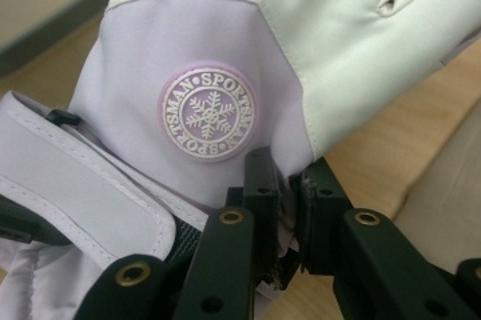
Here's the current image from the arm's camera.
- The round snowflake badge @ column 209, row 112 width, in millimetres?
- I'd say 28 millimetres.
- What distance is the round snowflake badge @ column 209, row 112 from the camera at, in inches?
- It's roughly 3.5 inches from the lens.
